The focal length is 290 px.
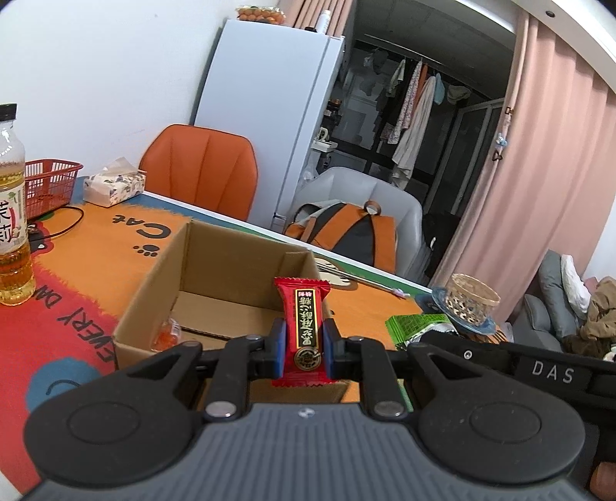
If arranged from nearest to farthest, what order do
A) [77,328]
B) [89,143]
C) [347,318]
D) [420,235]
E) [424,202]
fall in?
[77,328] → [347,318] → [89,143] → [420,235] → [424,202]

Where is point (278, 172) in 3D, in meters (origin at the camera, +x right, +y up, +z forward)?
(-0.109, 0.346, 1.141)

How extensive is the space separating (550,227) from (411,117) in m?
1.476

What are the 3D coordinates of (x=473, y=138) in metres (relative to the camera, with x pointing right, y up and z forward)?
(1.645, 1.162, 2.288)

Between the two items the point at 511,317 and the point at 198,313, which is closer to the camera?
the point at 198,313

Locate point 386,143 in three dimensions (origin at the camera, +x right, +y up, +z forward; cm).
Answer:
(78.9, 110.6, 256.7)

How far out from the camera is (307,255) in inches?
13.11

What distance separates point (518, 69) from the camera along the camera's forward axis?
1081 millimetres

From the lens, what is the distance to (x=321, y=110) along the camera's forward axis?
1110 millimetres

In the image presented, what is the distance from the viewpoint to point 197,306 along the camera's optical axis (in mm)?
320

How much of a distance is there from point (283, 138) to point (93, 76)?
0.766 meters

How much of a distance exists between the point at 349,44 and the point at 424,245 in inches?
76.92

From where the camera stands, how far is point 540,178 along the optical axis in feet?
4.351

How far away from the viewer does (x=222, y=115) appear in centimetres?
105.8

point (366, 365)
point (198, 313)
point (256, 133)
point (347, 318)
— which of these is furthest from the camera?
point (256, 133)

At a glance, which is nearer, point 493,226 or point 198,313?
point 198,313

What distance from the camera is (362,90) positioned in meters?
2.932

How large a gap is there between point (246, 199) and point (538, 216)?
1802 mm

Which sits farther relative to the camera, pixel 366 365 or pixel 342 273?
pixel 342 273

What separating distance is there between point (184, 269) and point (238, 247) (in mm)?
72

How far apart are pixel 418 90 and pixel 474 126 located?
0.735m

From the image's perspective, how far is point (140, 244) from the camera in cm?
40.9

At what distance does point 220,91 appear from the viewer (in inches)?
40.18
